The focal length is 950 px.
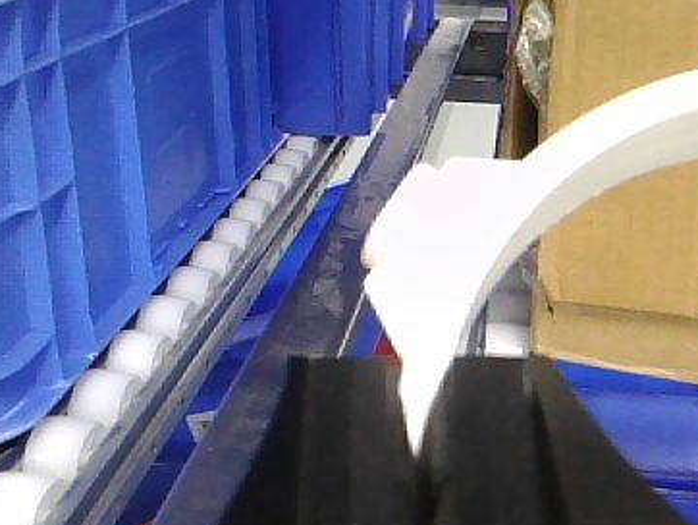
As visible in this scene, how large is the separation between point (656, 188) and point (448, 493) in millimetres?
368

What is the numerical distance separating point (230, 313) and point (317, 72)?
26.9cm

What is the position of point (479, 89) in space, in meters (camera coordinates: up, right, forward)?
(0.224, 0.168, 1.216)

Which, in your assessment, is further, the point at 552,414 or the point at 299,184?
the point at 299,184

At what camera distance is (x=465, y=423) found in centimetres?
9.8

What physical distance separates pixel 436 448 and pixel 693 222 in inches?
14.49

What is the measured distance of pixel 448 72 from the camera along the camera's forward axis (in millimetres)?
945

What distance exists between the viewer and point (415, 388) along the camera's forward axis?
0.391 ft

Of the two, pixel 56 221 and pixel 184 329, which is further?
pixel 184 329

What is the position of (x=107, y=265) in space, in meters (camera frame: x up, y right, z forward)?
(-0.001, -0.122, 0.498)

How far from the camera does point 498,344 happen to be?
0.51m

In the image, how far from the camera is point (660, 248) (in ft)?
1.44

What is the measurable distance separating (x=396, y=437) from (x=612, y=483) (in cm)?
2.1

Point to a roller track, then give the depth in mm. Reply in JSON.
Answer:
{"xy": [168, 334], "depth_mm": 532}

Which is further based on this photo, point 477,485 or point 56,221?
point 56,221

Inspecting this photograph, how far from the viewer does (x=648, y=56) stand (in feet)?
1.34

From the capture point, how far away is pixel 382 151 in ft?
2.32

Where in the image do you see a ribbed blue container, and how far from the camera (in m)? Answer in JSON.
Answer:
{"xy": [14, 143], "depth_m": 0.398}

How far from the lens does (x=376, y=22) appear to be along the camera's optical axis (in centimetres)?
79.8
